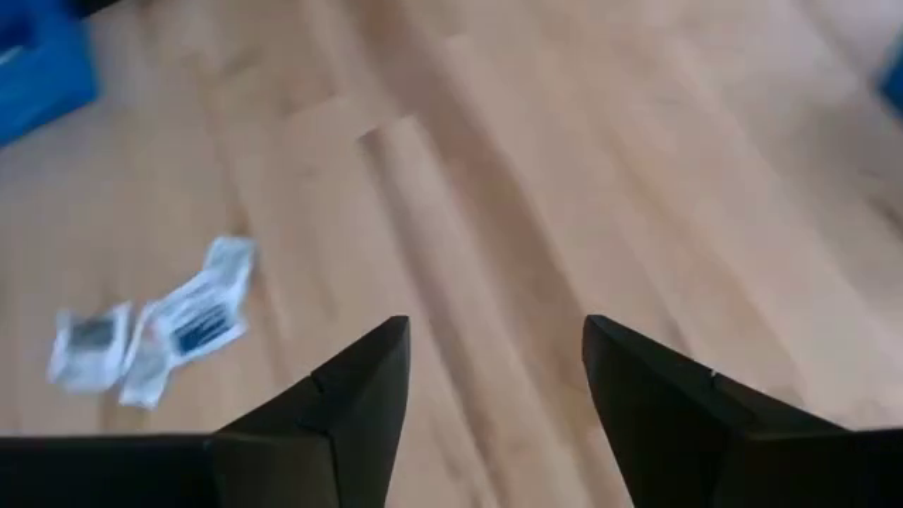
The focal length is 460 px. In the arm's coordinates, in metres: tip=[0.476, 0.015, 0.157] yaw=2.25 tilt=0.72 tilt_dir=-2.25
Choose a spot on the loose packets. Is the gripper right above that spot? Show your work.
Loose packets: pixel (157, 325)
Where the gripper would land: (529, 380)
Error right in the picture ≈ -0.236 m
Error up in the picture ≈ 0.036 m
Picture right, in the arm's axes = (cos(yaw), sin(yaw)) = (cos(2.25), sin(2.25)) = (-0.628, 0.778)
Picture up, in the arm's axes = (-sin(yaw), cos(yaw)) = (-0.778, -0.628)
Move = error right * picture right + error up * picture up = -0.236 * (-0.628, 0.778) + 0.036 * (-0.778, -0.628) = (0.120, -0.206) m
New position = tip + move = (0.476, 0.015) + (0.120, -0.206) = (0.596, -0.191) m
Distance to move = sqrt(0.120^2 + (-0.206)^2) = 0.238 m
Lined up (within 0.02 m)? 0.238 >= 0.02, so no
